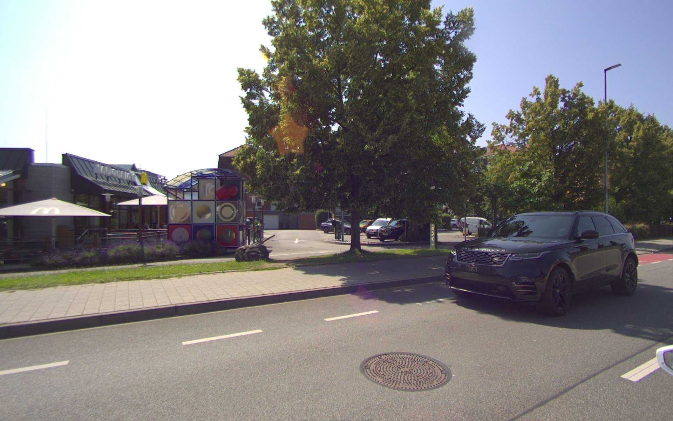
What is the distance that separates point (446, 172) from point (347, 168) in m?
4.10

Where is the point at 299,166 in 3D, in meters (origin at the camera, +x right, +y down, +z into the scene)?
(-1.18, -1.35, 10.32)

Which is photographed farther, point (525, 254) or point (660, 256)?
point (660, 256)

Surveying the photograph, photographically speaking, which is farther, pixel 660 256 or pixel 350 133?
pixel 660 256

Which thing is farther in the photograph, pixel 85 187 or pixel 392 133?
pixel 85 187

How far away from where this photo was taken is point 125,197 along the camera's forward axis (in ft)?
88.6

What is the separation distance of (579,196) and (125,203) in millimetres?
32657

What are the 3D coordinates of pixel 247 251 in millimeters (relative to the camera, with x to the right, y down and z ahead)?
(-2913, 1166, 10956)

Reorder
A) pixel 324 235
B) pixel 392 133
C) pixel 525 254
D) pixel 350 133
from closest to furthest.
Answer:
pixel 525 254 < pixel 392 133 < pixel 350 133 < pixel 324 235

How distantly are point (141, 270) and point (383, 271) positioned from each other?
5.79 metres

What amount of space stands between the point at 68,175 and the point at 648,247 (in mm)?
32175

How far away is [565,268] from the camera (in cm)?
569

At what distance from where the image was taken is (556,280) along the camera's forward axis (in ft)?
18.0

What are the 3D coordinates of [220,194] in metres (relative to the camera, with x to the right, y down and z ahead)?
(-6.34, -0.93, 18.45)

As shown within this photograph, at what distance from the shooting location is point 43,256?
12.6 m

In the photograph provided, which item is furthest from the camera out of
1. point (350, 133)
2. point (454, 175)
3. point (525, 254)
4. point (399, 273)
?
point (454, 175)

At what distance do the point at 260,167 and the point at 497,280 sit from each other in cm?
881

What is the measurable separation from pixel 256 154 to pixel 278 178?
66.5 inches

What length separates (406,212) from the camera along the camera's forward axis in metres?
13.2

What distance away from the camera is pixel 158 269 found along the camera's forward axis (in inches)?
321

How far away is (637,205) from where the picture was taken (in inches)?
1077

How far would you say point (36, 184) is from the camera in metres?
18.9

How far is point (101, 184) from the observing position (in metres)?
21.0
